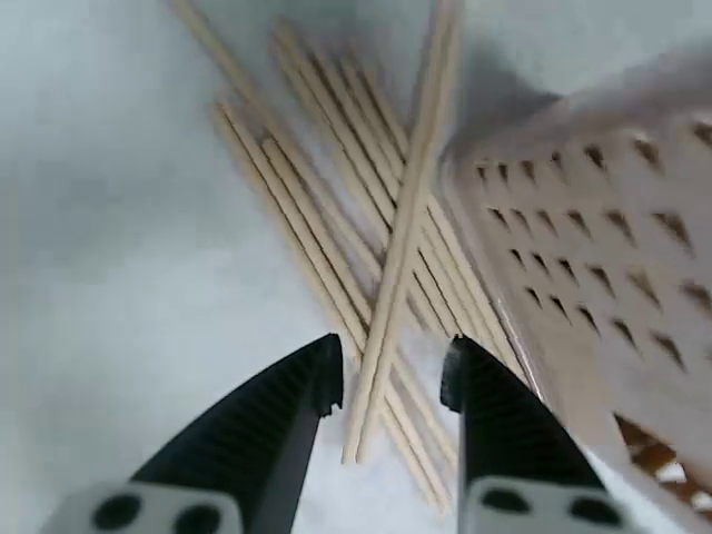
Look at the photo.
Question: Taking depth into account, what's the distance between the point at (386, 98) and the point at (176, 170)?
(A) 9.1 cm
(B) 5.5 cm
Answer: (A) 9.1 cm

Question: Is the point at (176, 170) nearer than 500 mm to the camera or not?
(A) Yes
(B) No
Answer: (A) Yes

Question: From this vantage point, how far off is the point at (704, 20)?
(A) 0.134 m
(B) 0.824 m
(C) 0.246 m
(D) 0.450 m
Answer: (C) 0.246 m

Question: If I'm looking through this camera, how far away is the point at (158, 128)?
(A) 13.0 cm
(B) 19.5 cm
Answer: (B) 19.5 cm

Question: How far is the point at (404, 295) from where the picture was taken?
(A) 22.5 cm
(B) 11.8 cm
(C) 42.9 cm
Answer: (A) 22.5 cm

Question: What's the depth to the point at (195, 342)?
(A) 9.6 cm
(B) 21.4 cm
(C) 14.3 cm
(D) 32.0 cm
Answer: (B) 21.4 cm

